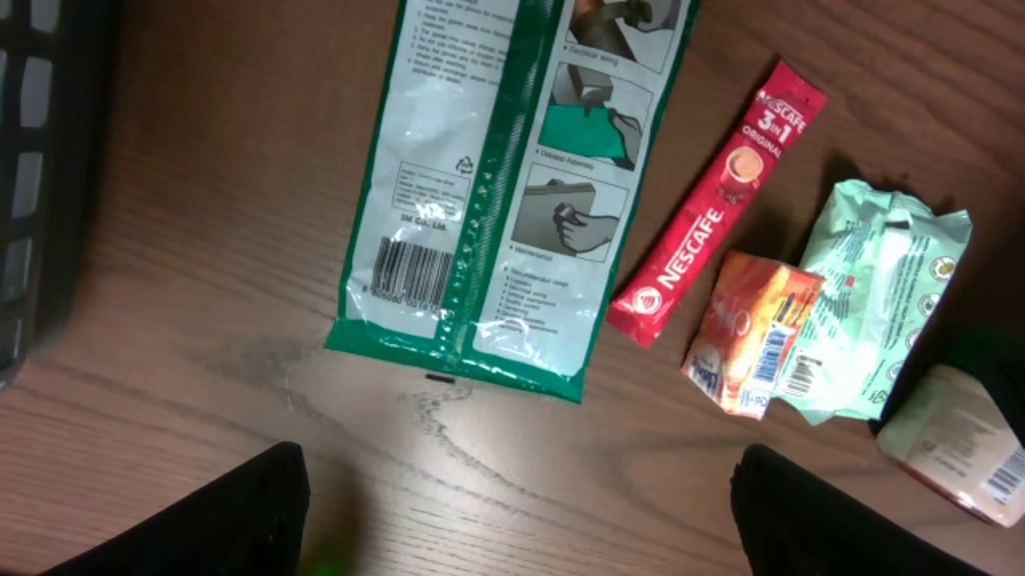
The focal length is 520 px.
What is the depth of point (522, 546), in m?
0.32
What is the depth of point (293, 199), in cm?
26.1
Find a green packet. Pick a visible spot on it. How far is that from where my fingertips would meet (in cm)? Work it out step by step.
Where the fingertips would meet: at (511, 472), depth: about 9.5 cm
Green packet: at (884, 250), depth: about 26.3 cm
Forward = object depth - fingertip depth = 26.3 - 9.5 = 16.8 cm
Right of the fingertips: about 18.9 cm
Down from the fingertips: about -5.3 cm
Total distance = sqrt(forward^2 + right^2 + down^2) = sqrt(16.8^2 + 18.9^2 + (-5.3)^2) = 25.8 cm
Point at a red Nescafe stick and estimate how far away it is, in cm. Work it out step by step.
Pixel: (788, 103)
Edges: (624, 331), (804, 80)
Apparent size = sqrt((804 - 624)^2 + (331 - 80)^2) = 309 px
Real size: about 15.5 cm
Depth = focal length * real size / apparent size = 520 * 15.5 / 309 = 26.1 cm
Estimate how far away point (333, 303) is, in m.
0.28
